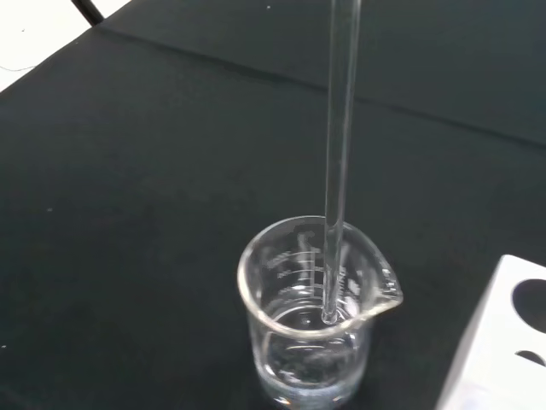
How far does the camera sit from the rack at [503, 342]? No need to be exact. 22 centimetres
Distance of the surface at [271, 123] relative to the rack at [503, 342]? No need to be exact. 29 centimetres
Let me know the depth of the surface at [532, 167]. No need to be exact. 41 centimetres
